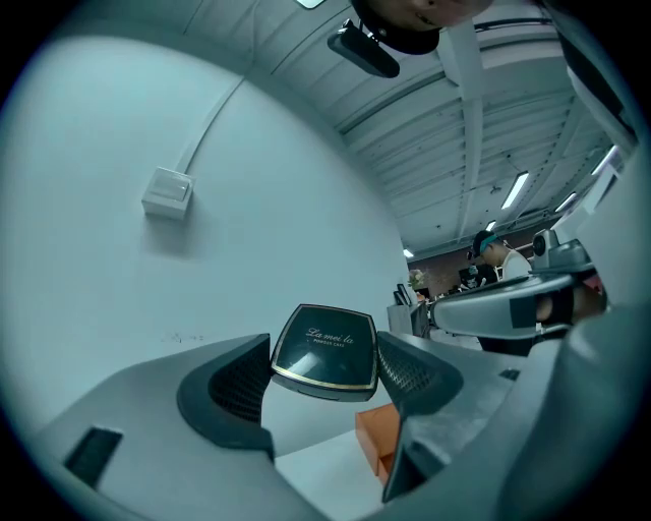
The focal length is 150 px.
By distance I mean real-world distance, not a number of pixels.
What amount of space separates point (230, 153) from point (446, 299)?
21.35 inches

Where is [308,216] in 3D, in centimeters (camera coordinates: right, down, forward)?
(-5.4, -16.1, 53.2)

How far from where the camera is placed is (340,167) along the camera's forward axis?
0.90 metres

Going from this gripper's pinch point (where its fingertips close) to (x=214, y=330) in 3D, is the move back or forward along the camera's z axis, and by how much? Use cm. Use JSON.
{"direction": "forward", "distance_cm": 12.9}

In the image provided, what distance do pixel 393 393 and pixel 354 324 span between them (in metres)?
0.05

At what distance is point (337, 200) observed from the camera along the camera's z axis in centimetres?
73.1

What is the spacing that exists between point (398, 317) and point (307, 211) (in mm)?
784

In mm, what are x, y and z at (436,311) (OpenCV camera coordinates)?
(84, 38, 96)

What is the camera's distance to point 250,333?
291 millimetres

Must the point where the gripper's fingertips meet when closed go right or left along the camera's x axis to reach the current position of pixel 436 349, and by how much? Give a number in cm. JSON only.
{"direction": "right", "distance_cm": 4.8}

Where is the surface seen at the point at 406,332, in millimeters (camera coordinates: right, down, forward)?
(482, 415, 785)

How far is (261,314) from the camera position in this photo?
0.32 meters

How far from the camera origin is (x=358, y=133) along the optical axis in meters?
1.16

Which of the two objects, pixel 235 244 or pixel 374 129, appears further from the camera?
pixel 374 129

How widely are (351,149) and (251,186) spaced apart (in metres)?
1.30

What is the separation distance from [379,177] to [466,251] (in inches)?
174.99

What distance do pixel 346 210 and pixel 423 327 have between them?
115.2 centimetres

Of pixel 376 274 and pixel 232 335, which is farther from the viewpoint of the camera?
pixel 376 274

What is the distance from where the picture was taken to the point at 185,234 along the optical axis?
236mm

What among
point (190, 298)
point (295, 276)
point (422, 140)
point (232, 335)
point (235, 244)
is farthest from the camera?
point (422, 140)

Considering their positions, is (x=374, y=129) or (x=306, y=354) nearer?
(x=306, y=354)

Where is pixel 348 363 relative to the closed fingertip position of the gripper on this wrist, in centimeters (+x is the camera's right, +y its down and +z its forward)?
(0.7, 0.8, -2.9)

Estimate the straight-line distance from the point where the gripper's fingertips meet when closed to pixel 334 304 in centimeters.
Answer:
42.4

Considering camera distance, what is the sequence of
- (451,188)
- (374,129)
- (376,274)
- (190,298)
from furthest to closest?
(451,188)
(374,129)
(376,274)
(190,298)

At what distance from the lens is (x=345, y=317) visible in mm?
103

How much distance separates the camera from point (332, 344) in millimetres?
90

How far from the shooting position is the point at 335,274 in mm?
567
